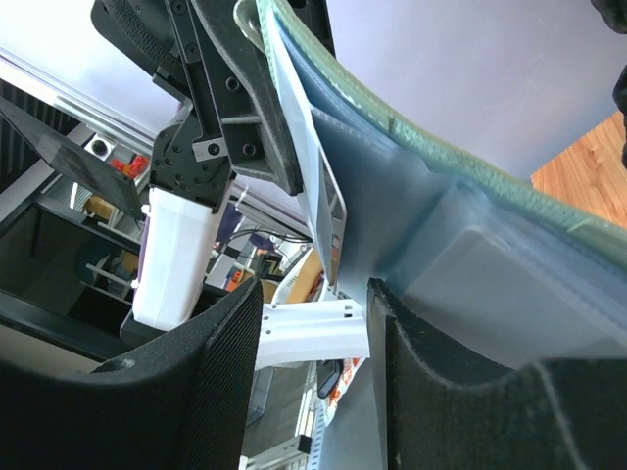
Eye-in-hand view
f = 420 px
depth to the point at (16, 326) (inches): 143
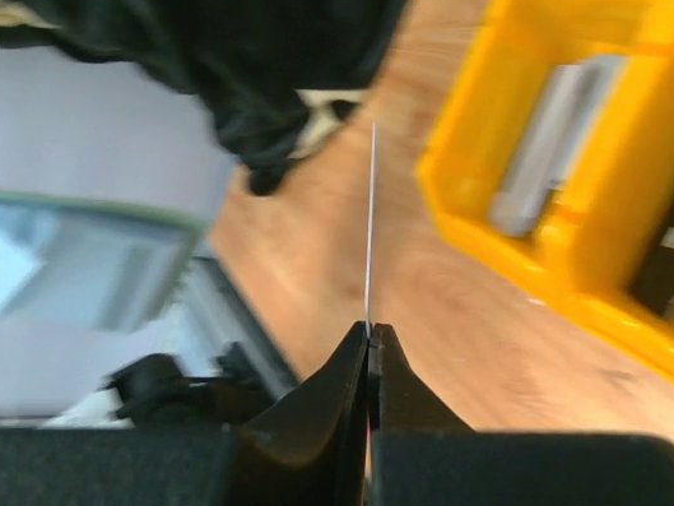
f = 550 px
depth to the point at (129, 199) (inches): 30
